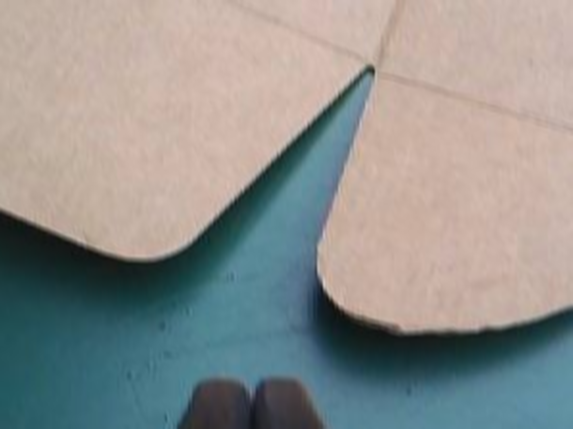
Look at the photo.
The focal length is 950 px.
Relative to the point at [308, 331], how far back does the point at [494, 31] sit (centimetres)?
4.9

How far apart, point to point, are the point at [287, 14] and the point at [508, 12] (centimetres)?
7.1

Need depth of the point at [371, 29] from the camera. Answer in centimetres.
30.1

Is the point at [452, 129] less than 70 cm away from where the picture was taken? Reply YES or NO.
YES.

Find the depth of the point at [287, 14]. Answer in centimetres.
30.1

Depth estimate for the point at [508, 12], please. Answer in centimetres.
30.8

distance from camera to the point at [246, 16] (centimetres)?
29.9

